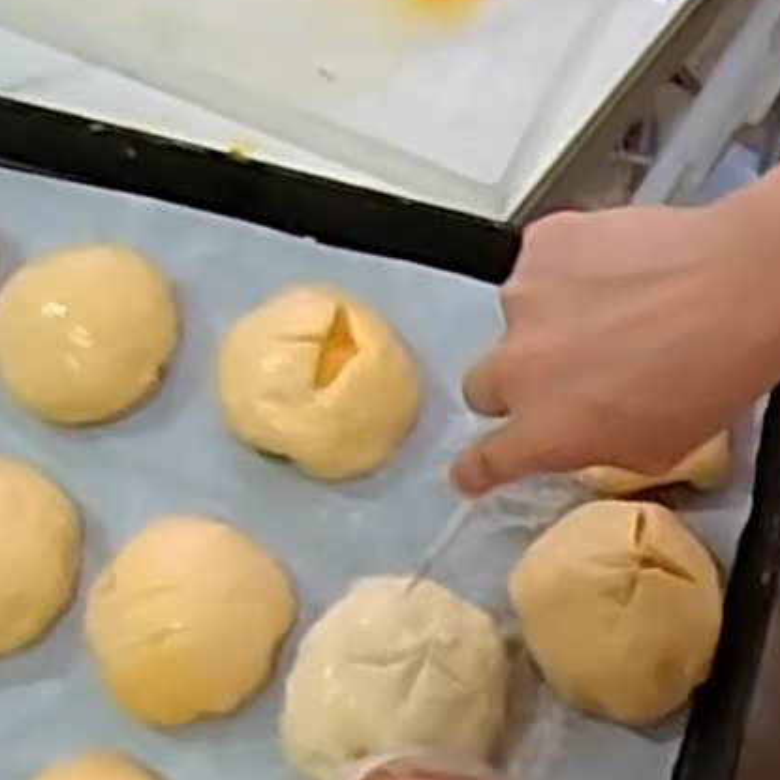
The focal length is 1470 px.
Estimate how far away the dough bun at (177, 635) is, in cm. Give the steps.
Edges: (82, 621), (296, 621)
Real size ≈ 7.8 cm
Size in pixels = 296 - 82 = 214 px
Depth = focal length · real size / size in pixels = 1470 · 7.8 / 214 = 53.6 cm
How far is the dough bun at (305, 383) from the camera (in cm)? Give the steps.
Edges: (215, 387), (422, 387)
Real size ≈ 8.1 cm
Size in pixels = 422 - 215 = 207 px
Depth = focal length · real size / size in pixels = 1470 · 8.1 / 207 = 57.5 cm
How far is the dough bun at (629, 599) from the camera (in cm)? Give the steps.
Edges: (619, 499), (617, 724)
Real size ≈ 8.3 cm
Size in pixels = √((619 - 617)² + (724 - 499)²) = 225 px
Depth = focal length · real size / size in pixels = 1470 · 8.3 / 225 = 54.2 cm
